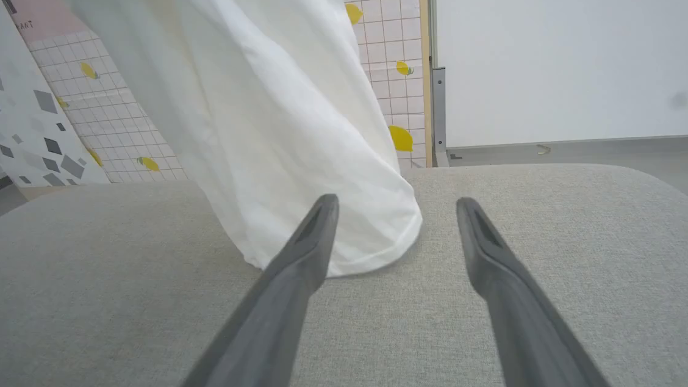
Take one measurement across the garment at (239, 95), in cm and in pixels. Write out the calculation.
Actual size ≈ 15.7 cm
Edges: (170, 144), (348, 21)
Apparent size = √((348 - 170)² + (144 - 21)²) = 216 px
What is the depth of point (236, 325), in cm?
6.1
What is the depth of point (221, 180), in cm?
22.6
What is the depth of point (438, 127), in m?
1.095
